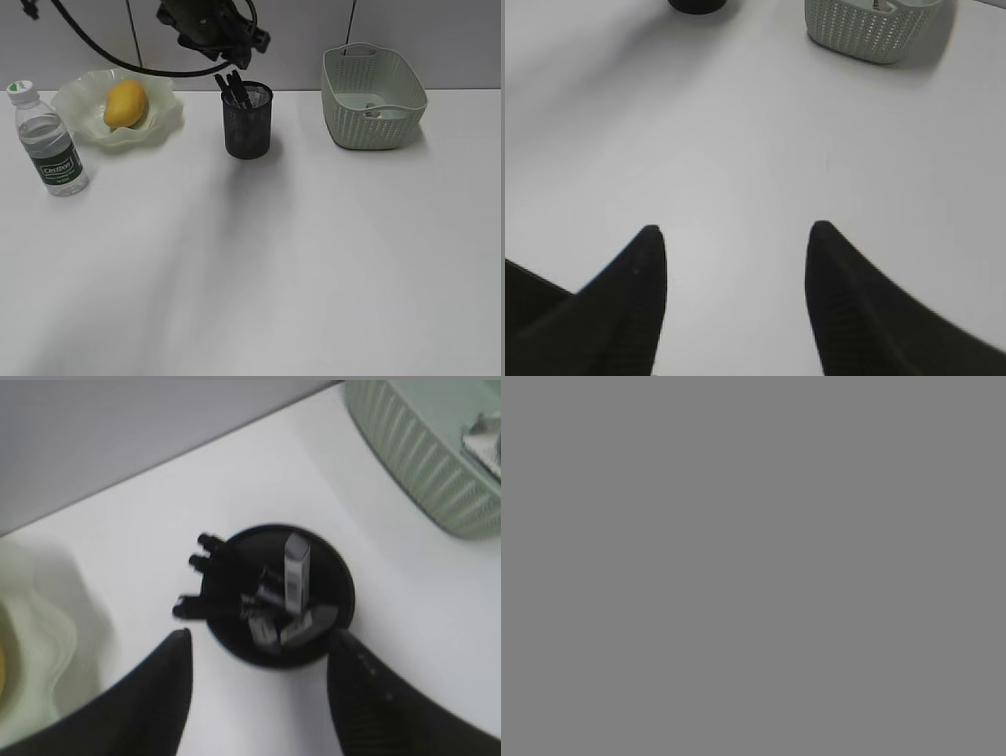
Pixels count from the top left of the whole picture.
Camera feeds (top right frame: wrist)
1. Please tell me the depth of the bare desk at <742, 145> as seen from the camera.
437 millimetres
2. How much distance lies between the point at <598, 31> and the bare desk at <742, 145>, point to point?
235 millimetres
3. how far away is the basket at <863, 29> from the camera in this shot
473 millimetres
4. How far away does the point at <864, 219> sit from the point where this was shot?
402 millimetres
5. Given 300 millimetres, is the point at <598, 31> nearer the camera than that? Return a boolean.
False
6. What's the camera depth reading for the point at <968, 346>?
69 millimetres
